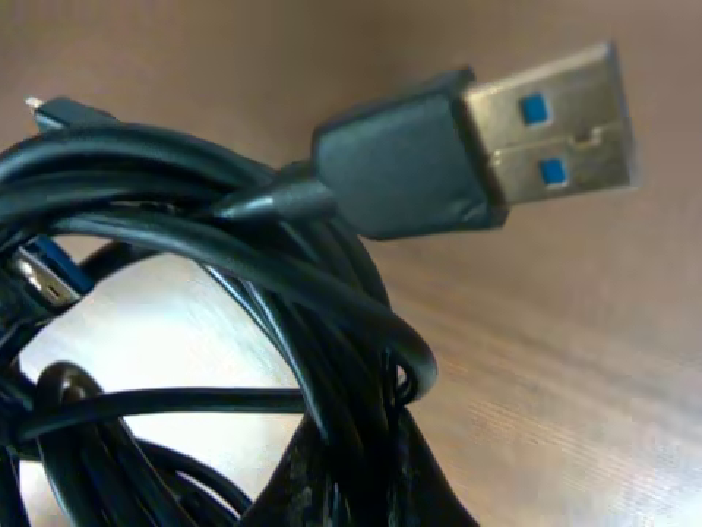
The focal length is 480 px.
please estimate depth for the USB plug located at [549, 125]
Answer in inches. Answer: 2.3
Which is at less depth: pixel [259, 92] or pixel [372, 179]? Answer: pixel [372, 179]
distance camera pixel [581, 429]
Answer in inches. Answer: 8.6
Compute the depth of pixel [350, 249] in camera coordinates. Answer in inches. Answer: 3.5
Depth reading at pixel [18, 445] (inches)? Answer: 4.5
